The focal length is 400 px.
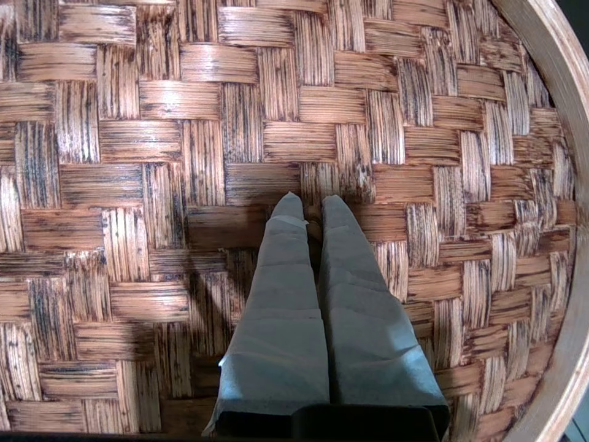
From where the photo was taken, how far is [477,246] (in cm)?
16.4

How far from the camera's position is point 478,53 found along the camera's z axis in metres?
0.159

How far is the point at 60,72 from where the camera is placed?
135 mm

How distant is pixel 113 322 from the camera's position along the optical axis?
0.462ft

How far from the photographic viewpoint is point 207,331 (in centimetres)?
14.6

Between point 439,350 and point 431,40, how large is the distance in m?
0.123

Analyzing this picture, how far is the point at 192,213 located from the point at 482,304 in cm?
12.2

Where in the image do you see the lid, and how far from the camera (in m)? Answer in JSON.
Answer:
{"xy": [129, 153], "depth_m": 0.140}

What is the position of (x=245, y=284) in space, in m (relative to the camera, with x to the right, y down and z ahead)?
(-0.018, 0.023, 0.146)

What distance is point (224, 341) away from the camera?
0.482 feet

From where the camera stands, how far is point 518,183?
164mm

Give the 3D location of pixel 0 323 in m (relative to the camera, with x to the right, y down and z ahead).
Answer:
(-0.104, 0.036, 0.135)

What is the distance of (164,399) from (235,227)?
0.069 metres

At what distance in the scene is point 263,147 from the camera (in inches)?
5.75

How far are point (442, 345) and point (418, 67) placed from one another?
0.364ft
